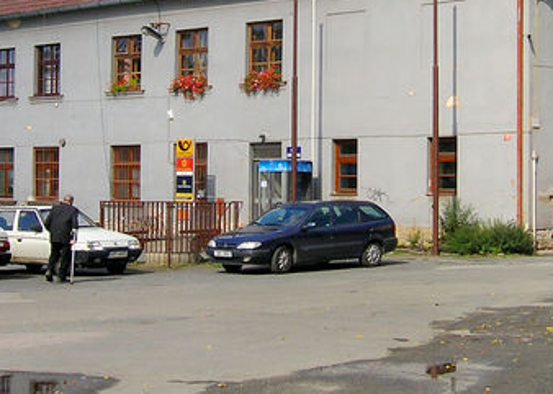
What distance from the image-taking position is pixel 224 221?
95.0ft

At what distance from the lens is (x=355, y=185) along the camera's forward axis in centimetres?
3284

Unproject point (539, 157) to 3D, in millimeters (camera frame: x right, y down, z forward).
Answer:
(6432, -968, 29840)

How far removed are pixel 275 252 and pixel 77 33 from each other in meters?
17.2

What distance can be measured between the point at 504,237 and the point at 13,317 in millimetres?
15345

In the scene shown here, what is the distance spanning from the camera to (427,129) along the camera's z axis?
3120cm

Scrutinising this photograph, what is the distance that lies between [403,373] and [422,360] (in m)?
0.83

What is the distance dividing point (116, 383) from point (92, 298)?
28.4 feet

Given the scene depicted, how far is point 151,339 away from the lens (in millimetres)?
14077

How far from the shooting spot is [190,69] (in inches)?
1441

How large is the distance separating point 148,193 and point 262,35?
6.19 m

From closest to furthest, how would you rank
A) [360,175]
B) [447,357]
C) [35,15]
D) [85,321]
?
[447,357] → [85,321] → [360,175] → [35,15]

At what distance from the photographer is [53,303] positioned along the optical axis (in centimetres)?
1871

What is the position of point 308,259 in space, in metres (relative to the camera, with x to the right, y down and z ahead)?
(0.66, 1.28, 25.36)

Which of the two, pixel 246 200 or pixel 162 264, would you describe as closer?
pixel 162 264

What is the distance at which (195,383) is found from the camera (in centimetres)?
1097

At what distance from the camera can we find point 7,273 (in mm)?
25828

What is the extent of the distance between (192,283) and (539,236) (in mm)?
10726

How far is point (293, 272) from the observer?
25331 millimetres

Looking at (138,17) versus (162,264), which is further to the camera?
(138,17)

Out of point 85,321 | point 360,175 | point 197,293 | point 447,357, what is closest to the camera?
point 447,357

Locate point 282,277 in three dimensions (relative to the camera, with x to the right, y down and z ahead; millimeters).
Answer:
(111, 1555, 23905)

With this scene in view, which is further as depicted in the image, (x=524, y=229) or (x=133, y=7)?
(x=133, y=7)
